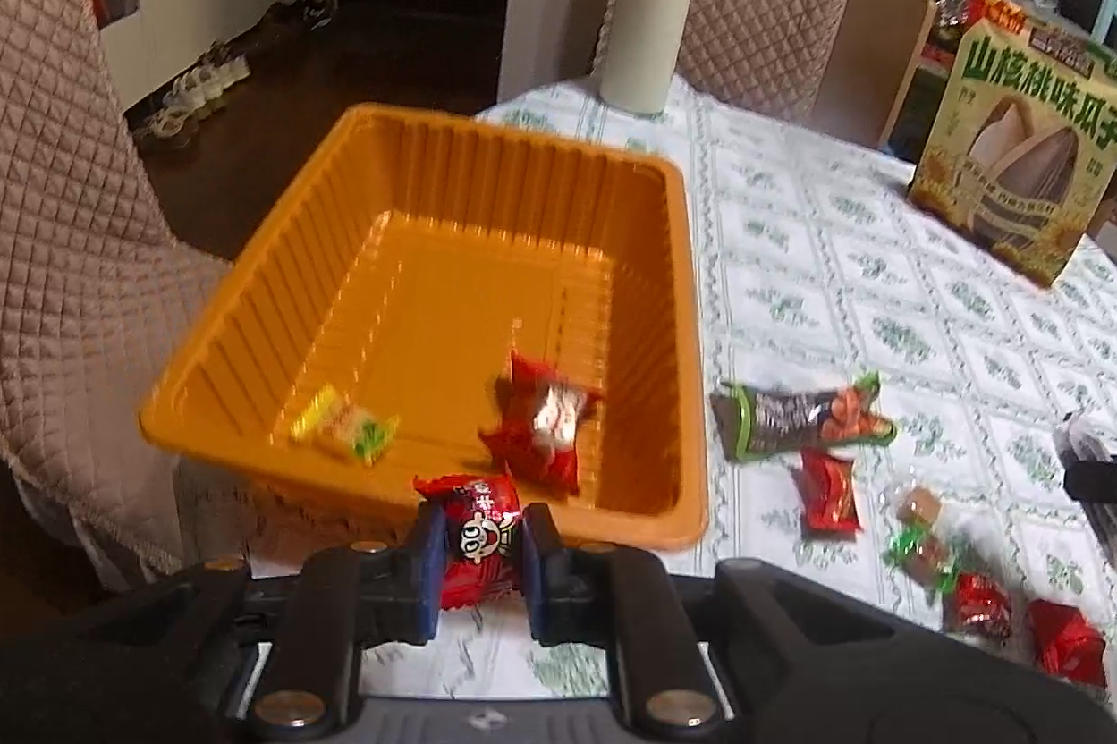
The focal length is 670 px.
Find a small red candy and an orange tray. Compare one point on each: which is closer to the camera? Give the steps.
Small red candy: pixel (481, 509), depth ≈ 13.9 cm
Orange tray: pixel (431, 242), depth ≈ 41.8 cm
Depths: 13.9 < 41.8
Closer: small red candy
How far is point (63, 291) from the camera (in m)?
0.731
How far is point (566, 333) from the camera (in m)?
0.372
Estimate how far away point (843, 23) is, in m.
1.109
